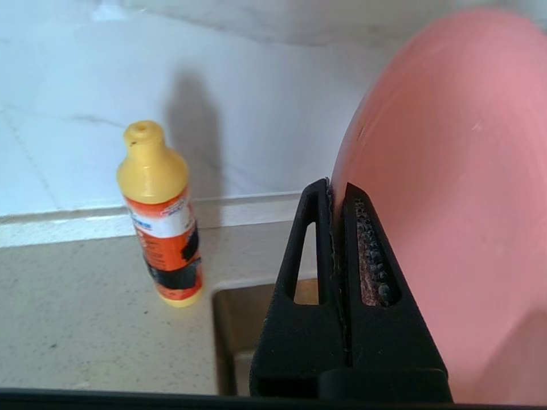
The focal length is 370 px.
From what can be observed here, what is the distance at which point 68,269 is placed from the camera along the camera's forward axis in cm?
46.9

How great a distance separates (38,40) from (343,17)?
0.290 meters

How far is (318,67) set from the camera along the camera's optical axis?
409 millimetres

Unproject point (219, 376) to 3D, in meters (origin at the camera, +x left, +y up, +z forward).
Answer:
(0.055, -0.176, 0.381)

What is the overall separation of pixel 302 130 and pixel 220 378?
29.3 centimetres

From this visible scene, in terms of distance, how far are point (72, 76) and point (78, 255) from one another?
228mm

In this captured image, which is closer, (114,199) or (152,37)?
(152,37)

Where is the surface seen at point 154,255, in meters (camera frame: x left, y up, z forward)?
(0.110, -0.048, 0.351)

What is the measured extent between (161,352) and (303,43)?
0.359m

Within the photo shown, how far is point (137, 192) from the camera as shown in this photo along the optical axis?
0.298 m

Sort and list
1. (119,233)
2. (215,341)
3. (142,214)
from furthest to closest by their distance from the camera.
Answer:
1. (119,233)
2. (215,341)
3. (142,214)

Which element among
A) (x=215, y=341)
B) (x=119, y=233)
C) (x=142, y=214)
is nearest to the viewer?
(x=142, y=214)

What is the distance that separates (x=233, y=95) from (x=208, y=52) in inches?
2.06

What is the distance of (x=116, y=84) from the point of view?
38.3cm

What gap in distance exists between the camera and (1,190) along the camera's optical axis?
1.450 feet

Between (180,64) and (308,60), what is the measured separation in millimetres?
135

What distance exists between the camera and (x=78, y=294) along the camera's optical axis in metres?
0.444

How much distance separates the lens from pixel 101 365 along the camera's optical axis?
0.387 meters

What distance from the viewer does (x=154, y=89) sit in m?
0.394

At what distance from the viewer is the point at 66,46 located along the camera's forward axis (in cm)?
35.2

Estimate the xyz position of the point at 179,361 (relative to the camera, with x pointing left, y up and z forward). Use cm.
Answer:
(9.8, -16.3, 38.9)

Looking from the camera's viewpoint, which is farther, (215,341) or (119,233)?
(119,233)
